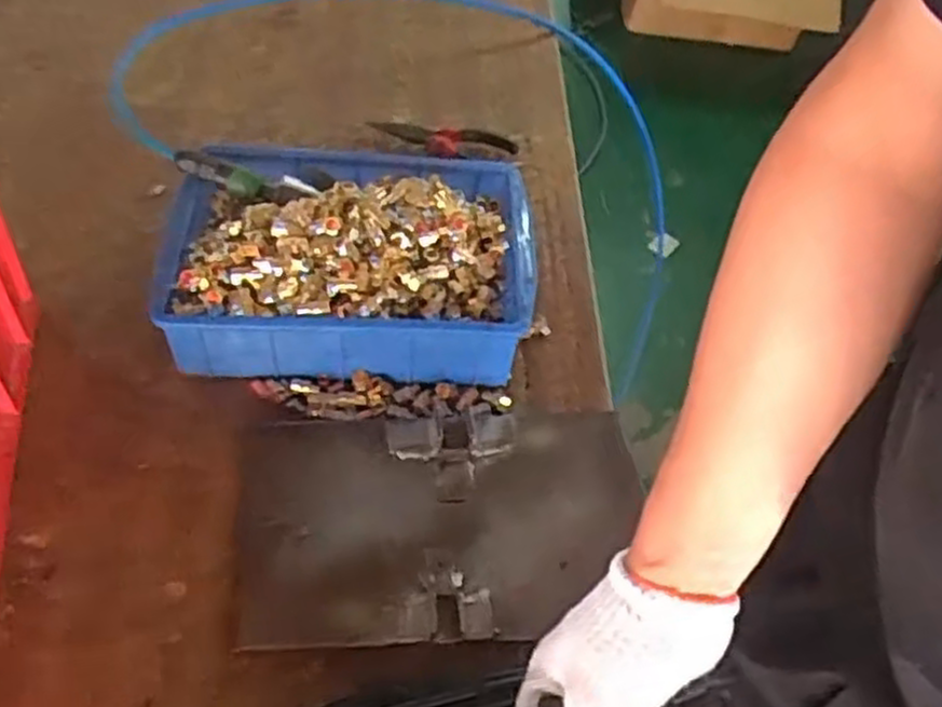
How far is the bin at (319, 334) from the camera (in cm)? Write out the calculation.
Edges: (156, 257), (538, 271)
Actual size ≈ 32.4 cm
Apparent size = √((538 - 156)² + (271 - 257)²) = 382 px
Focal length ≈ 830 px
Depth = focal length · actual size / apparent size = 830 · 32.4 / 382 = 70.4 cm
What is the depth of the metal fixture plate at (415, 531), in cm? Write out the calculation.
Edges: (235, 534), (637, 520)
Actual size ≈ 29.3 cm
Apparent size = √((637 - 235)² + (534 - 520)²) = 402 px
Depth = focal length · actual size / apparent size = 830 · 29.3 / 402 = 60.5 cm
